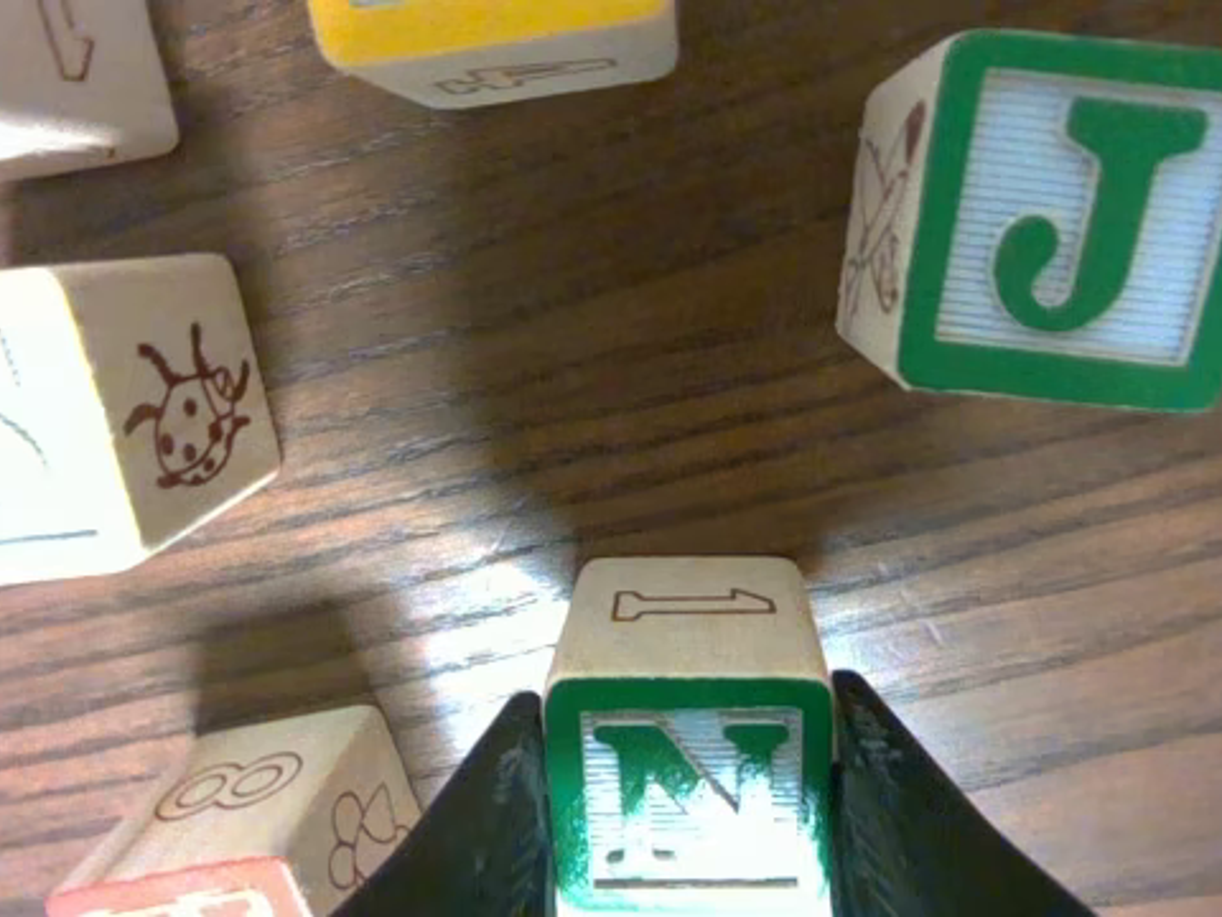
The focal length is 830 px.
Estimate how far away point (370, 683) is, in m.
0.119
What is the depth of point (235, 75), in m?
0.098
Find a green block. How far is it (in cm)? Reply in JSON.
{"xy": [688, 760], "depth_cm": 8.3}
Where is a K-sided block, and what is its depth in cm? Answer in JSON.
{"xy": [456, 52], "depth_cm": 6.9}
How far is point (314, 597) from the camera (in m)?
0.116
